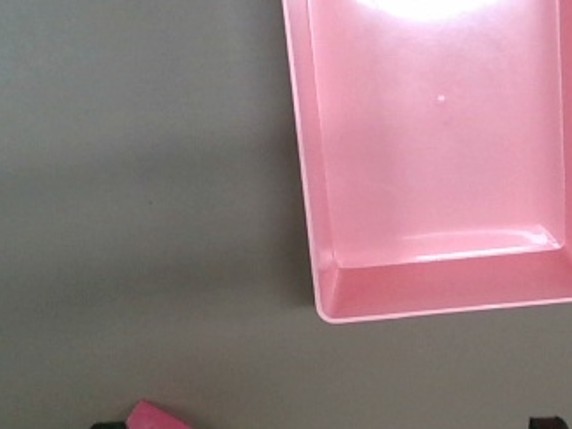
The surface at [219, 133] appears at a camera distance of six hundred twenty-three millimetres.
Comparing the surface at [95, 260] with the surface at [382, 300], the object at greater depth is the surface at [95, 260].
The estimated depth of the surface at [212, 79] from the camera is six hundred ten millimetres.
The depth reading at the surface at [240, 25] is five hundred ninety-five millimetres.
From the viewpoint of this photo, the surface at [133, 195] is six hundred forty-eight millimetres away.
